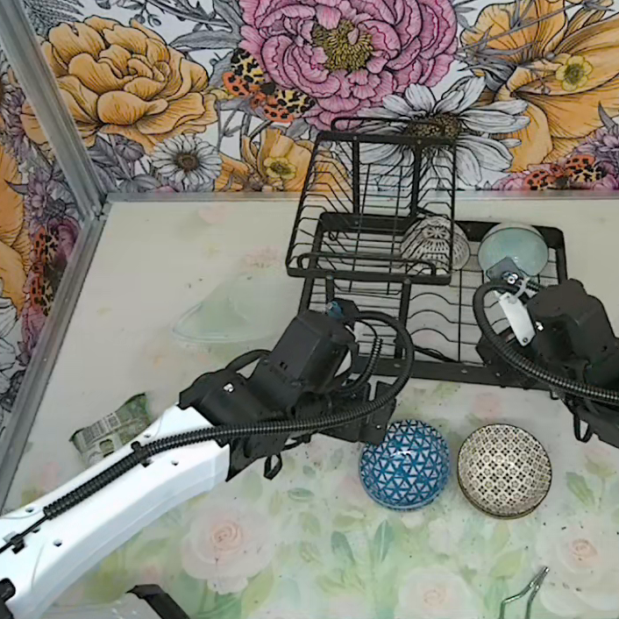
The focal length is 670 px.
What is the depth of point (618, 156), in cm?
122.6
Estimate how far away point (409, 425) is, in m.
0.877
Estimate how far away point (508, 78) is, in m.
1.089
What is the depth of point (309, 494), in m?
0.887
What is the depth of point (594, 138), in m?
1.186
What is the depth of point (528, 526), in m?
0.860
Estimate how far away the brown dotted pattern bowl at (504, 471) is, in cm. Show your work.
Edge pixels: (456, 471), (553, 471)
Actual size ≈ 12.2 cm
Apparent size = 553 - 456 = 97 px
Distance = focal length × actual size / apparent size = 670 × 12.2 / 97 = 84.3 cm
